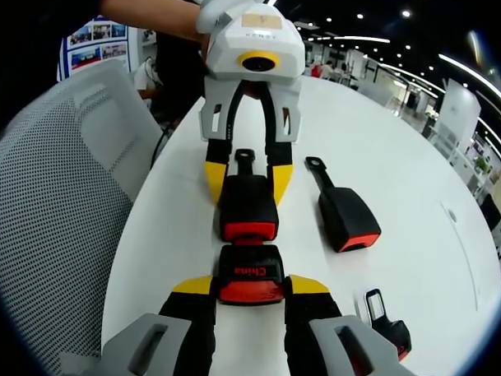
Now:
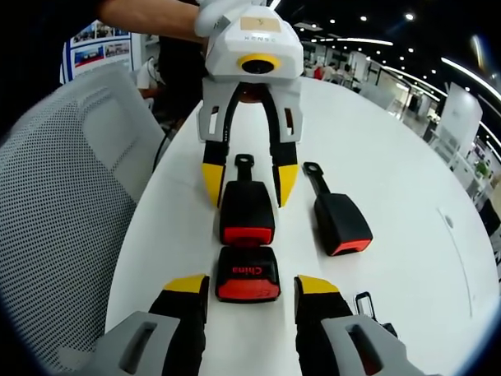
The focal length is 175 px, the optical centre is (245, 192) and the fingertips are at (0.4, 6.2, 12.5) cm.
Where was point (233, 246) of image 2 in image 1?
[234, 244]
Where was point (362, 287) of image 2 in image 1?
[371, 284]
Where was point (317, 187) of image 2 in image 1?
[320, 181]
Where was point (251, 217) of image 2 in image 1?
[253, 213]
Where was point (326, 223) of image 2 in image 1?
[332, 218]
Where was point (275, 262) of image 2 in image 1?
[280, 261]
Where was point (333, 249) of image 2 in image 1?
[341, 245]
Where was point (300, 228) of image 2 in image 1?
[305, 223]
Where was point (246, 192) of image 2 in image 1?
[247, 186]
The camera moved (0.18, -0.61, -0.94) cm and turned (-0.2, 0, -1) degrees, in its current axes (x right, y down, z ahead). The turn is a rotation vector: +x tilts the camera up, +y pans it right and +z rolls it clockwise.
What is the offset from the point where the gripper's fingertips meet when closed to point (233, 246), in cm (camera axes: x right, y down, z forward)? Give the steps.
Match in image 1: (234, 244)
Lens distortion: small
With the camera's turn undone = (234, 244) rotated by (0.2, 0, 1) degrees = (233, 243)
Disparity in y = 243 - 246 = -3 px, too small to triangulate
Estimated depth ≈ 14.5 cm
Right of the camera ≈ -1.1 cm
Down from the camera ≈ 4.6 cm
From the fingertips = (right, down, depth) - fingertips = (-1.1, 4.6, 14.5) - (0.4, 6.2, 12.5) = (-1.5, -1.6, 2.0) cm
Is that point where the fingertips would close? no
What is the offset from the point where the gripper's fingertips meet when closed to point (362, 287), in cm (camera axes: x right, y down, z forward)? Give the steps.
Match in image 1: (371, 284)
Lens distortion: too large to triangulate
Estimated depth ≈ 13.3 cm
Right of the camera ≈ 12.2 cm
Down from the camera ≈ 10.1 cm
From the fingertips = (right, down, depth) - fingertips = (12.2, 10.1, 13.3) - (0.4, 6.2, 12.5) = (11.8, 3.9, 0.8) cm
Is that point where the fingertips would close? no
